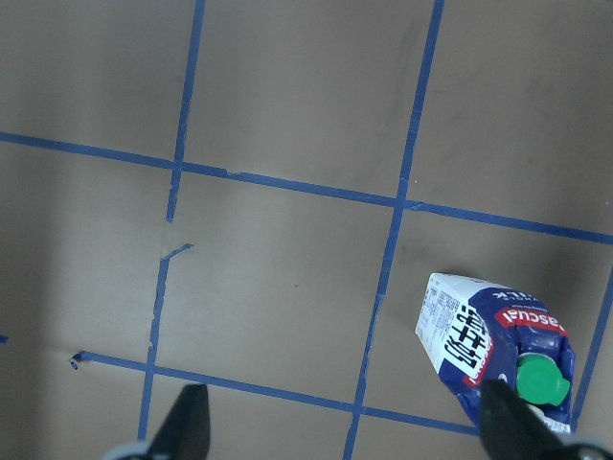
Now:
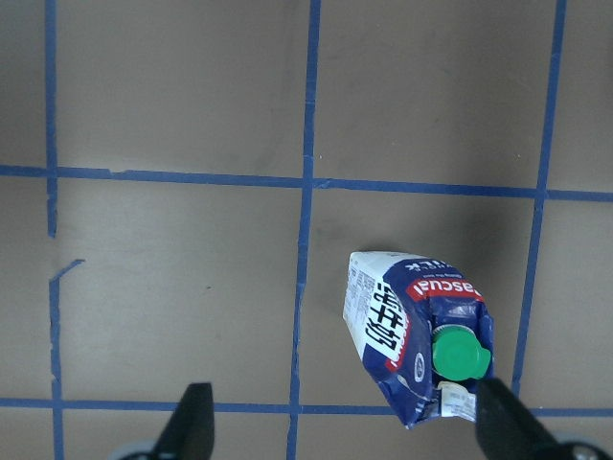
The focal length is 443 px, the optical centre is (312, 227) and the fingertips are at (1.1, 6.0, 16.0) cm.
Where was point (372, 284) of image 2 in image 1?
[455, 305]
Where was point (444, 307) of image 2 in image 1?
[530, 336]
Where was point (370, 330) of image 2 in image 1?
[450, 347]
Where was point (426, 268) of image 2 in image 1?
[514, 299]
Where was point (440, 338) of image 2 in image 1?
[524, 364]
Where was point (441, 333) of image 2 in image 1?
[525, 359]
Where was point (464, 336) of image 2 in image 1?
[546, 365]
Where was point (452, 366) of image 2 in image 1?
[533, 390]
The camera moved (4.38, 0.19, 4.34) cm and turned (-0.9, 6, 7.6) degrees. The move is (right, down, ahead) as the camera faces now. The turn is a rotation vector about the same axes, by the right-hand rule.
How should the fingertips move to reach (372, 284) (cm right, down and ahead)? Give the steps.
Same point in image 1: (455, 305)
Lens distortion: small
With the camera's turn undone = (455, 305) rotated by (0.9, -6, -7.6) degrees = (413, 280)
Disparity in x = 413 - 372 = 41 px
Pixels from centre = 413 - 312 = 101 px
Depth = (focal length × move right - pixels from centre × move ahead) / disparity = (443 × 4.38 - 101 × 4.34) / 41 = (1940.34 - 438.34) / 41 = 1502 / 41 = 36.6 cm
Right of the camera = (x - centre x) × depth / focal length = (372 - 312) × 36.6 / 443 = 5.0 cm
Down from the camera = (y - centre y) × depth / focal length = (284 - 227) × 36.6 / 443 = 4.7 cm
Offset = (right, down, depth) - fingertips = (5.0, 4.7, 36.6) - (1.1, 6.0, 16.0) = (3.9, -1.3, 20.6) cm
Between the fingers? no
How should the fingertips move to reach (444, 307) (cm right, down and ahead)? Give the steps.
Same point in image 1: (530, 336)
Lens distortion: small
With the camera's turn undone = (530, 336) rotated by (0.9, -6, -7.6) degrees = (486, 299)
Disparity in x = 486 - 444 = 42 px
Pixels from centre = 486 - 312 = 174 px
Depth = (focal length × move right - pixels from centre × move ahead) / disparity = (443 × 4.38 - 174 × 4.34) / 42 = (1940.34 - 755.16) / 42 = 1185.18 / 42 = 28.2 cm
Right of the camera = (x - centre x) × depth / focal length = (444 - 312) × 28.2 / 443 = 8.4 cm
Down from the camera = (y - centre y) × depth / focal length = (307 - 227) × 28.2 / 443 = 5.1 cm
Offset = (right, down, depth) - fingertips = (8.4, 5.1, 28.2) - (1.1, 6.0, 16.0) = (7.3, -0.9, 12.2) cm
Between the fingers? no
